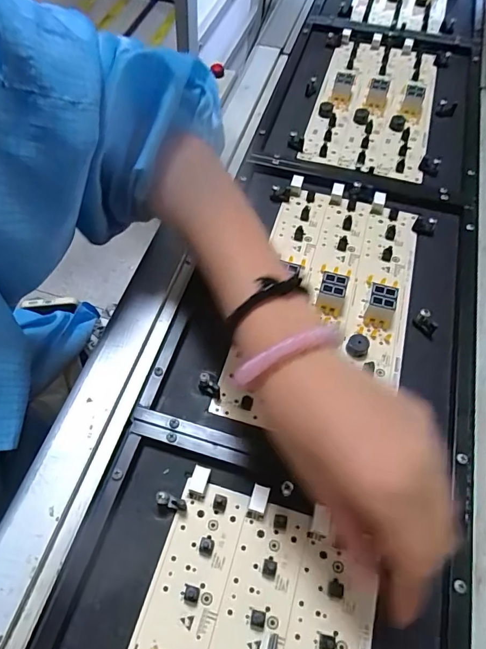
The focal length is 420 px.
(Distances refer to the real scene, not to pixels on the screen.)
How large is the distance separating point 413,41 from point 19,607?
2.475 feet

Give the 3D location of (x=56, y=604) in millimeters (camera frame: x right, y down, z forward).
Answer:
(-111, 167, 230)

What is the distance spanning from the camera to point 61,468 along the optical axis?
268mm

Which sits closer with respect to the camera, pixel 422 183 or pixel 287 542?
pixel 287 542

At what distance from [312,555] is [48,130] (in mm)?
292

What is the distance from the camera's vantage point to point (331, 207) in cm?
43.9

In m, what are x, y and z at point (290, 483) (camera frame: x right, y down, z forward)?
(0.030, 0.104, 0.268)

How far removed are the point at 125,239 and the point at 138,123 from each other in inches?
44.42

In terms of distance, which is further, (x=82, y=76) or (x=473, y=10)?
(x=473, y=10)

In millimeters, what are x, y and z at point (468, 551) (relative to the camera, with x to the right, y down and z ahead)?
(139, 142, 259)

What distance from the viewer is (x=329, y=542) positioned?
10.32 inches

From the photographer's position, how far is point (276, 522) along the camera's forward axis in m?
0.266

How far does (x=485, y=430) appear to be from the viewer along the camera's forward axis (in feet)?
1.026

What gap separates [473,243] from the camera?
1.360 feet

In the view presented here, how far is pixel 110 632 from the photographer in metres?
0.225

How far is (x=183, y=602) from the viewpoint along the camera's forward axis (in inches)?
9.33

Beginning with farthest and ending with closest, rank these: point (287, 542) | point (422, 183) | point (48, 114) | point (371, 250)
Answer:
point (422, 183), point (371, 250), point (287, 542), point (48, 114)

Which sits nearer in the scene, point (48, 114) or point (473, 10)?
point (48, 114)

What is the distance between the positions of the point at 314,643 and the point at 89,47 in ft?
1.197

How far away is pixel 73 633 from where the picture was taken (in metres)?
0.224

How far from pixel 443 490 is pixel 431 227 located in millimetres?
295

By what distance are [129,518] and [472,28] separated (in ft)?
2.516

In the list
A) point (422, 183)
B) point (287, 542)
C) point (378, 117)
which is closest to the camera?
point (287, 542)
